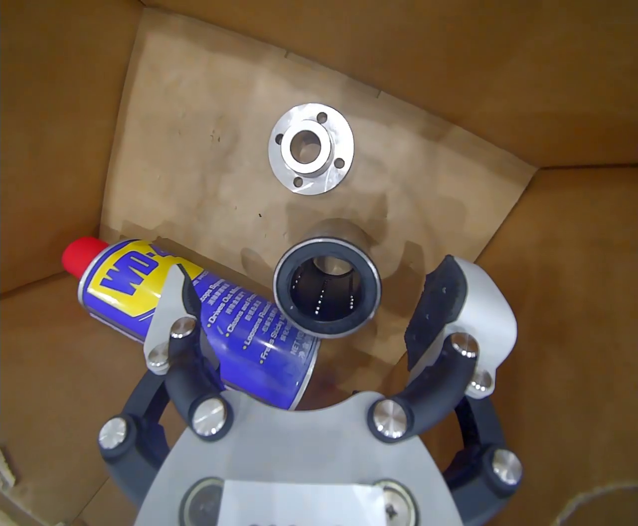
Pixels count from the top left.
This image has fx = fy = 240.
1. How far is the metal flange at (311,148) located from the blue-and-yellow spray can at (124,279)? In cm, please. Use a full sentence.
distance from the metal flange at (311,148) to the blue-and-yellow spray can at (124,279) is roughly 14.1 cm
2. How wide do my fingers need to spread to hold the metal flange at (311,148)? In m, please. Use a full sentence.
A grasp on the metal flange at (311,148) requires a jaw opening of about 0.054 m.
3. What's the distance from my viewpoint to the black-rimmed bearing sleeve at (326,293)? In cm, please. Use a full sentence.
The black-rimmed bearing sleeve at (326,293) is at a depth of 14.3 cm.
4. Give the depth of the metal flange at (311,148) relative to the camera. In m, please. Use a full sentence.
The range from the camera to the metal flange at (311,148) is 0.153 m.
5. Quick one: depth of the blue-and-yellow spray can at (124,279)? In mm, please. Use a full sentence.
The distance between the lens and the blue-and-yellow spray can at (124,279) is 142 mm.
